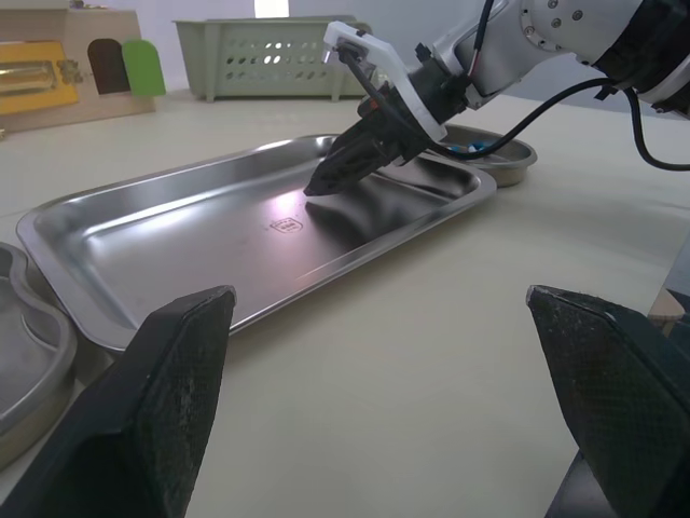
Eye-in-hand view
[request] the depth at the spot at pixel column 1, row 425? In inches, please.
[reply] It's roughly 5.4 inches from the lens.
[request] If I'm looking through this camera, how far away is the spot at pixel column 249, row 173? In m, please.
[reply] That's 0.401 metres.
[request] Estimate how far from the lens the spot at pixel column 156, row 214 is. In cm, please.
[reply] That's 33.8 centimetres.
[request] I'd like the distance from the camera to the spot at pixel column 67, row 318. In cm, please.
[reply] The camera is 18.5 centimetres from the spot at pixel column 67, row 318.
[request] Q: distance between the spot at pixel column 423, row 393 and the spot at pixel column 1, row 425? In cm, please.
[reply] Best guess: 15.4 centimetres.
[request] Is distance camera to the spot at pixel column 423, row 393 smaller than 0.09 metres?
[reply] no
